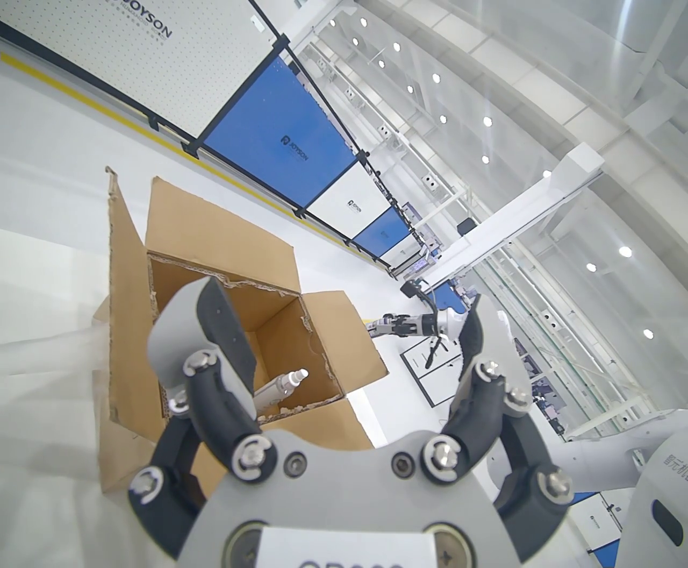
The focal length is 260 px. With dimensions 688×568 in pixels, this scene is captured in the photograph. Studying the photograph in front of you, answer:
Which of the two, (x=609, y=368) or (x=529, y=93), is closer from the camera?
(x=529, y=93)

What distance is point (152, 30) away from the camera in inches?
57.08

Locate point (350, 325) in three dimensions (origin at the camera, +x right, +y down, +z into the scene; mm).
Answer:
(5, 90, 573)

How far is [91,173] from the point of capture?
1260mm

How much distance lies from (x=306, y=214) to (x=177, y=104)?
1697 millimetres

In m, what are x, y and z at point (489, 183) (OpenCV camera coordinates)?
(3.101, -2.214, 5.527)

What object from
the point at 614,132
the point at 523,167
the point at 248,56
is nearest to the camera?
the point at 248,56

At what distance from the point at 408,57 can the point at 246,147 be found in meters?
5.002

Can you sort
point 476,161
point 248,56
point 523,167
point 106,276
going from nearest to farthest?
point 106,276, point 248,56, point 523,167, point 476,161

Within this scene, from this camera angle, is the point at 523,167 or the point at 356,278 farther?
the point at 523,167

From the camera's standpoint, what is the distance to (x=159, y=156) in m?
1.781

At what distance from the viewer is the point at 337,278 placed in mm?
3096

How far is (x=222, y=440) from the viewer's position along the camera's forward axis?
66mm

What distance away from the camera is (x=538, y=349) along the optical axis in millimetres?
5670

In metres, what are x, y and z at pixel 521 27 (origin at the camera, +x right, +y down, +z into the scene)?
(2.516, -3.743, 3.329)

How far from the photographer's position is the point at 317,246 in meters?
3.199

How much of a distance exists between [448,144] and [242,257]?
22.186 feet

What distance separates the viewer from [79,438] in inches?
10.77

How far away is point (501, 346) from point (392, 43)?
7.250 metres

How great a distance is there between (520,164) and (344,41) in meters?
4.686

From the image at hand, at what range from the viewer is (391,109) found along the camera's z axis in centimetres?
581.0

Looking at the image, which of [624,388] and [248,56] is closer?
[248,56]

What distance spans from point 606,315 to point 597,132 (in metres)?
3.741
